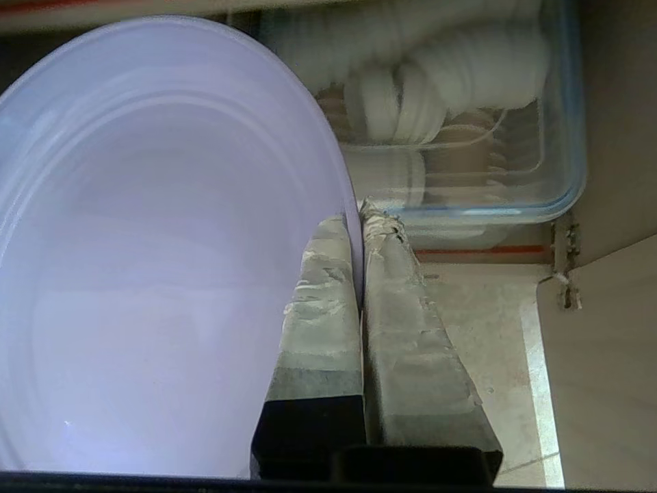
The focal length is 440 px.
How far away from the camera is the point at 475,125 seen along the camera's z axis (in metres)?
0.46

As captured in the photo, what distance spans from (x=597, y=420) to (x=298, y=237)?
17.41 inches

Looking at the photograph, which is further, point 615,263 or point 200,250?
point 615,263

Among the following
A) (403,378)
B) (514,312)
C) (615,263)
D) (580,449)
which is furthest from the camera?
(514,312)

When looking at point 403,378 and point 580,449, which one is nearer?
point 403,378

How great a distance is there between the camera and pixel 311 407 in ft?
0.24

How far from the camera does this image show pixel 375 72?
448mm

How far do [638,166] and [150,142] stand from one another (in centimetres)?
35.5

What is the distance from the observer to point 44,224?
186 mm

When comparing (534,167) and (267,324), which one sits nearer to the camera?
(267,324)

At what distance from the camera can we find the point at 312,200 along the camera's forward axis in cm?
14.1

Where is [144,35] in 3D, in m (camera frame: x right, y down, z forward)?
(-0.068, -0.077, 0.158)

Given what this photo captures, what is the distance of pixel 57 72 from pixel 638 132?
38.6 cm

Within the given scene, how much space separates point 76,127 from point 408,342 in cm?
16.8

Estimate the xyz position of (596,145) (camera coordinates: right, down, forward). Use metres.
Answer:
(0.250, -0.094, 0.411)

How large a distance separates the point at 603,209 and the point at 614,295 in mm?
79

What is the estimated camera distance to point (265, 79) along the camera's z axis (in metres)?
0.14

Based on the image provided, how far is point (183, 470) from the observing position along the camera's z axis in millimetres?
155

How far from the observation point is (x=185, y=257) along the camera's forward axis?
16.9 cm

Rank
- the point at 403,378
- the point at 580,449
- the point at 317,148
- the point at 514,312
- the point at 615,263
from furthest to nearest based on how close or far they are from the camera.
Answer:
the point at 514,312
the point at 580,449
the point at 615,263
the point at 317,148
the point at 403,378

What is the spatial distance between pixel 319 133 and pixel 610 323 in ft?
1.28

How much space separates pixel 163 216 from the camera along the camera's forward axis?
172 mm

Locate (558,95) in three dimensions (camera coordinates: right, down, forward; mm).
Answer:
(214, -140, 409)
